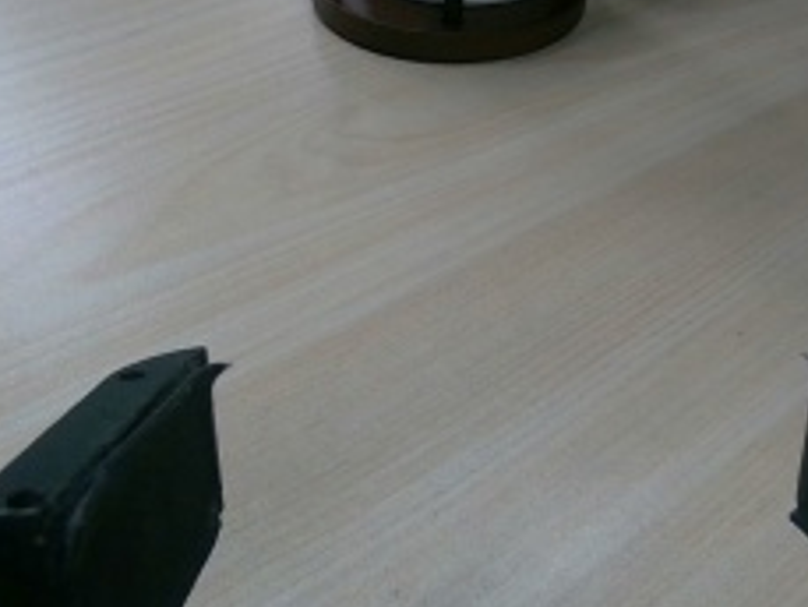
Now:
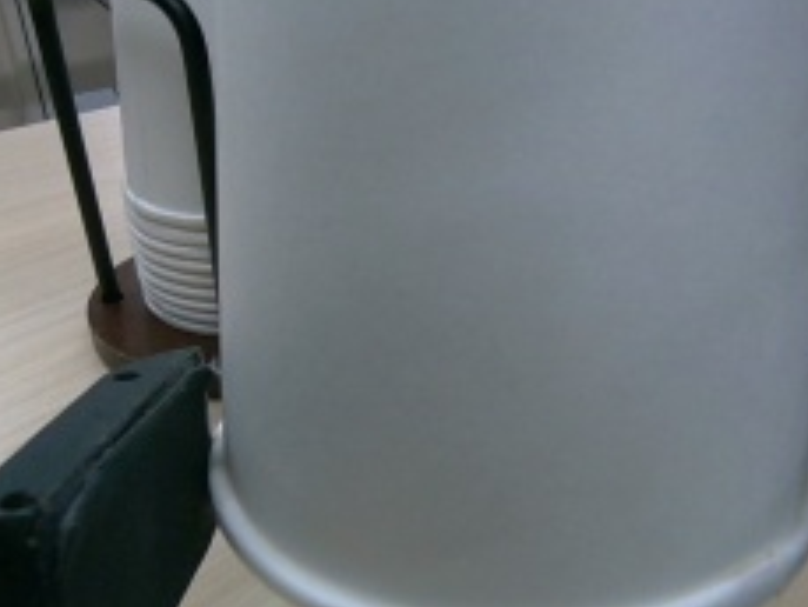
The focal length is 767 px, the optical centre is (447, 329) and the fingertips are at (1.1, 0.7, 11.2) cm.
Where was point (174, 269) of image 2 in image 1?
out of view
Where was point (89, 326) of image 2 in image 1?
out of view
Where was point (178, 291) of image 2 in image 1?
out of view
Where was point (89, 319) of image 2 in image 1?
out of view
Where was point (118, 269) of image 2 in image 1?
out of view
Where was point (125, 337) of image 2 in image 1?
[343, 1]
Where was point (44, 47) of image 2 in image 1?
out of view
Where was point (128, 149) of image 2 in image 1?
out of view
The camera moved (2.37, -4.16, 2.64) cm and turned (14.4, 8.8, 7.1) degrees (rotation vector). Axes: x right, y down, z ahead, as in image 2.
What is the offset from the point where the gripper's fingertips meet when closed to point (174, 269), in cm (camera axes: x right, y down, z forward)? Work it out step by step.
Same point in image 1: out of view, so can't triangulate
Estimated depth ~ 25.1 cm
Right of the camera = (x - centre x) * depth / focal length = (174 - 447) * 25.1 / 767 = -8.9 cm
Down from the camera = (y - centre y) * depth / focal length = (269 - 329) * 25.1 / 767 = -2.0 cm
Offset = (right, down, depth) - fingertips = (-8.9, -2.0, 25.1) - (1.1, 0.7, 11.2) = (-10.0, -2.7, 13.9) cm
Is that point where the fingertips would close? no
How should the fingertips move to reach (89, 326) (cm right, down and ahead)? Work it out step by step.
Same point in image 1: out of view, so can't triangulate
Estimated depth ~ 26.9 cm
Right of the camera = (x - centre x) * depth / focal length = (89 - 447) * 26.9 / 767 = -12.6 cm
Down from the camera = (y - centre y) * depth / focal length = (326 - 329) * 26.9 / 767 = -0.1 cm
Offset = (right, down, depth) - fingertips = (-12.6, -0.1, 26.9) - (1.1, 0.7, 11.2) = (-13.7, -0.8, 15.7) cm
Is that point where the fingertips would close? no
